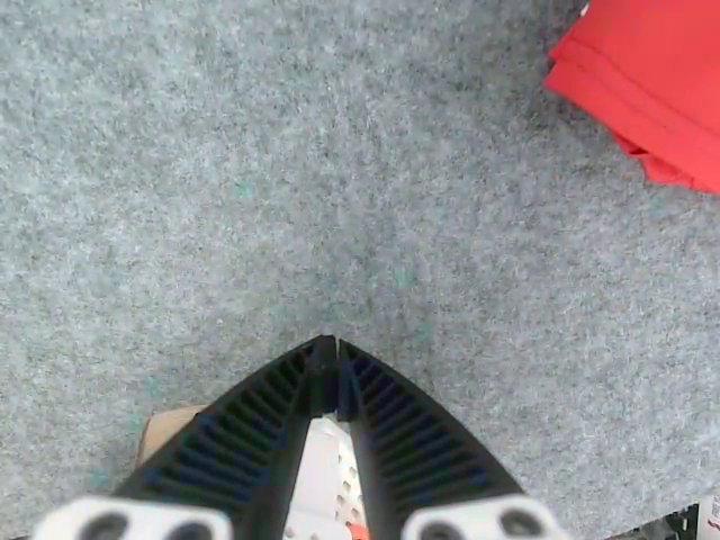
closer to camera (the spot at (474, 322) vs the folded red shirt located at (647, 83)) - the folded red shirt located at (647, 83)
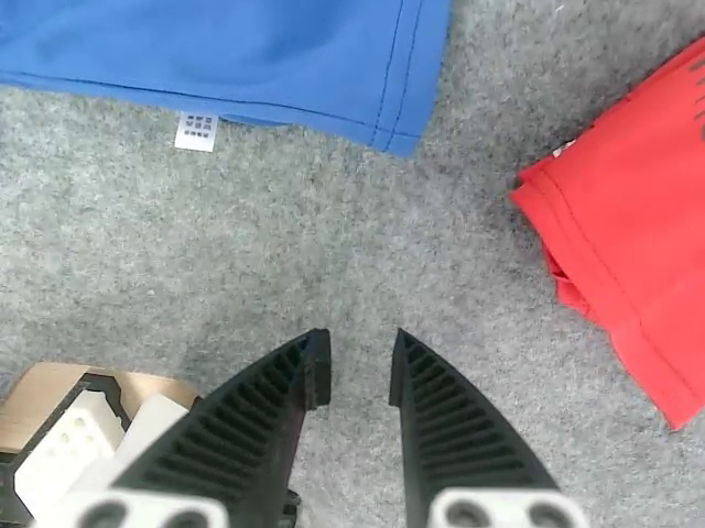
closer to camera (the spot at (212, 25) vs the red shirt located at (628, 276)) - the spot at (212, 25)
